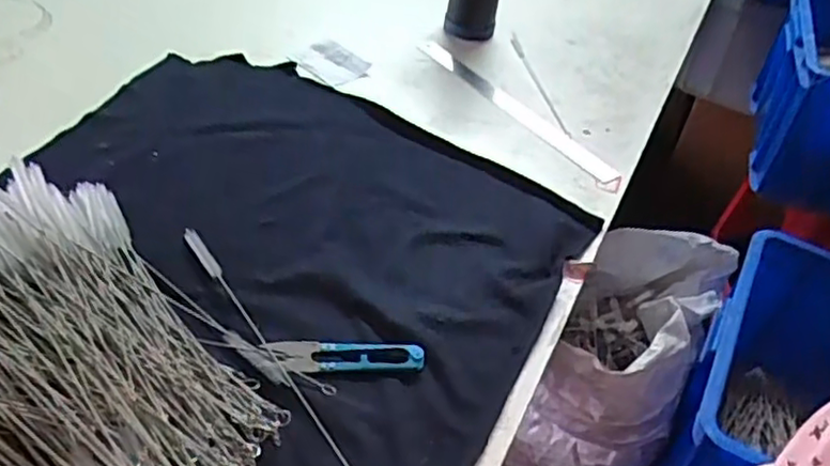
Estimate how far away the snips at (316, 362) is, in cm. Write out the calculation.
Edges: (270, 353), (425, 353)
Real size ≈ 11.7 cm
Size in pixels = 425 − 270 = 155 px
Focal length ≈ 710 px
Distance from the camera = focal length × real size ÷ size in pixels = 710 × 11.7 ÷ 155 = 53.6 cm
